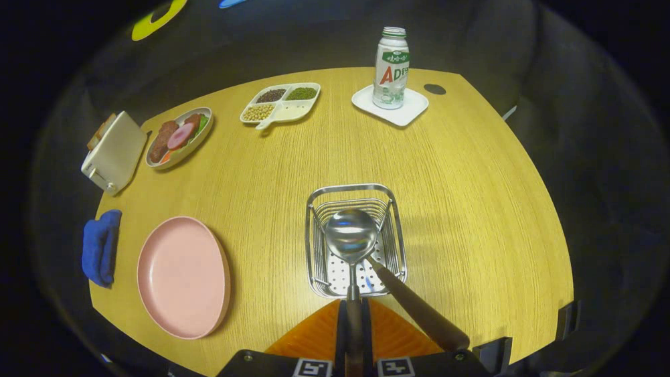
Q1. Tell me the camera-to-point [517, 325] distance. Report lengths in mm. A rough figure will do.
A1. About 141 millimeters.

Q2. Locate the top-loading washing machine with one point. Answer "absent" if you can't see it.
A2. absent

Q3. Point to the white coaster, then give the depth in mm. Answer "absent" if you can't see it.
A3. [414, 109], 378 millimeters

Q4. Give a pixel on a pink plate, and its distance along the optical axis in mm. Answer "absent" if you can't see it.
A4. [183, 278], 225 millimeters

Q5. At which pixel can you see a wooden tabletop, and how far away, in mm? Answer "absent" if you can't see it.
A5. [458, 187], 282 millimeters

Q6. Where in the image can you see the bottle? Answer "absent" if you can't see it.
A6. [391, 68]

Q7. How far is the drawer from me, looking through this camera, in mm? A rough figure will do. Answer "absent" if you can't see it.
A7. absent

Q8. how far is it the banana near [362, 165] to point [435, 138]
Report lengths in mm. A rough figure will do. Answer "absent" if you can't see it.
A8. absent

